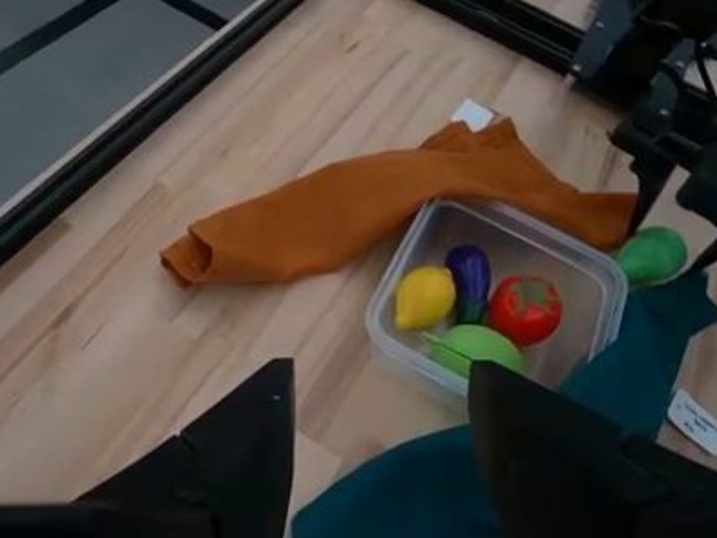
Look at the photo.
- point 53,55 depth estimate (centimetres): 181
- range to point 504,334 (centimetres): 47
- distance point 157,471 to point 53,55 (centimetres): 210
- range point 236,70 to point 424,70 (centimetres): 21
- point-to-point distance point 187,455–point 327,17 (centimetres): 70
